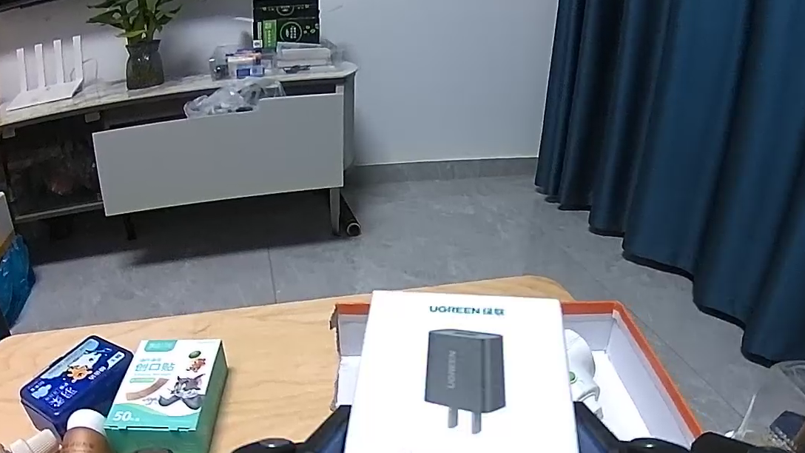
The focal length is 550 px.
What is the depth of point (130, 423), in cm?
28.0
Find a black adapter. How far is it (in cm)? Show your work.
Position in the image: (465, 361)
Edges: (426, 378), (504, 384)
Span in pixels = sqrt((504 - 426)^2 + (384 - 378)^2) = 78 px
Real span: about 1.9 cm
Depth = focal length * real span / span in pixels = 550 * 1.9 / 78 = 13.4 cm
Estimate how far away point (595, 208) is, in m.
1.500
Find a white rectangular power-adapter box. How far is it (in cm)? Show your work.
Position in the image: (462, 445)
Edges: (349, 422), (575, 434)
Span in pixels = sqrt((575 - 349)^2 + (434 - 422)^2) = 226 px
Real span: about 5.1 cm
Depth = focal length * real span / span in pixels = 550 * 5.1 / 226 = 12.4 cm
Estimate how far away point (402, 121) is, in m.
1.620
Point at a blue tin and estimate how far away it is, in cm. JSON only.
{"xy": [83, 378], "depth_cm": 30.4}
